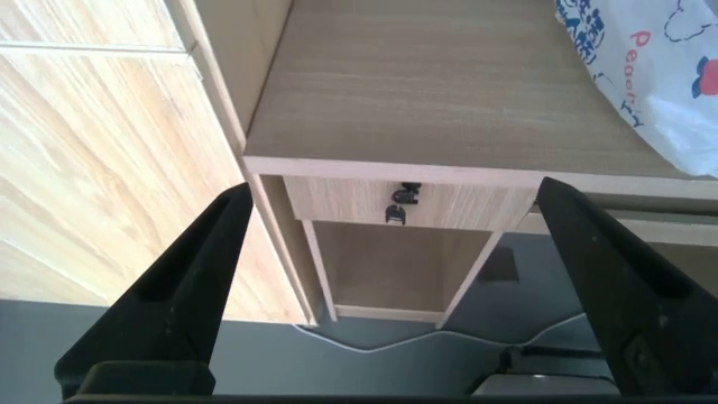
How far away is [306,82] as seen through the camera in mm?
447

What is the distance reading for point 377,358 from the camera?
95.3cm

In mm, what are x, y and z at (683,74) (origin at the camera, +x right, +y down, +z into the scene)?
(270, -111, 310)

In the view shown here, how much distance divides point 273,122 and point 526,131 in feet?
0.89

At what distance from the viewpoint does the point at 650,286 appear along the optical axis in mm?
83

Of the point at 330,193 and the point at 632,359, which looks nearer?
the point at 632,359

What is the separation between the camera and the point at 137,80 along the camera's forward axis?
323mm

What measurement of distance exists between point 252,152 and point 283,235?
20.3 centimetres

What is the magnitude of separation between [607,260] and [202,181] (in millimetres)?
423

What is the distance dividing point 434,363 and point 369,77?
756 millimetres

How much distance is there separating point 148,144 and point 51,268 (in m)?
0.54

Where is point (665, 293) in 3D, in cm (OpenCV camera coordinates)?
(6.9, 1.9, 8.4)

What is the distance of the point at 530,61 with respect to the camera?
1.536 ft

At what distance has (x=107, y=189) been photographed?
1.544 ft

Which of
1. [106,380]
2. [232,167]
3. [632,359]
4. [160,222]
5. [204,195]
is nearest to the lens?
[106,380]

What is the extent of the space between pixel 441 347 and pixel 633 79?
0.78 metres

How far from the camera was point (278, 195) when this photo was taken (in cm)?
51.3

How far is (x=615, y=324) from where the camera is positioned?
0.09m

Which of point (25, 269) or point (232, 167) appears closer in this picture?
point (232, 167)

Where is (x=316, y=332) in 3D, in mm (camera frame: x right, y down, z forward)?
(-102, 322, 990)

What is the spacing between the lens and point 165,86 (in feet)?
1.07

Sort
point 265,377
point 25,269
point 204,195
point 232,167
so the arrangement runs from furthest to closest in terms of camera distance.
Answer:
1. point 265,377
2. point 25,269
3. point 204,195
4. point 232,167

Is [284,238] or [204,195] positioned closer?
[204,195]
